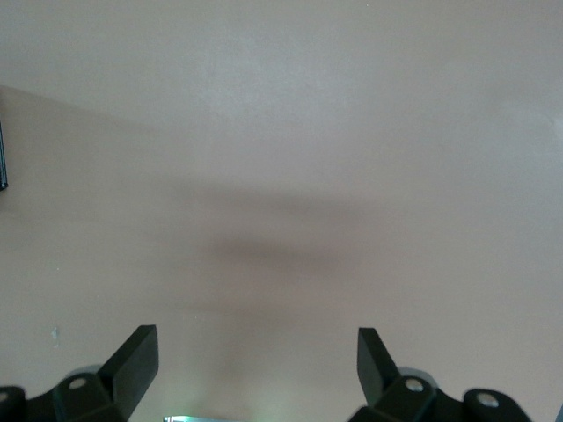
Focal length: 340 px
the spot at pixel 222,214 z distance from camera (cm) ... 55
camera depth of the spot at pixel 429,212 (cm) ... 57
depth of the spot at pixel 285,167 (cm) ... 54
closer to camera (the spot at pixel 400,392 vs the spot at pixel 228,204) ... spot at pixel 400,392
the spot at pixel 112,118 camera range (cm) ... 51
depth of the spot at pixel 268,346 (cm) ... 61
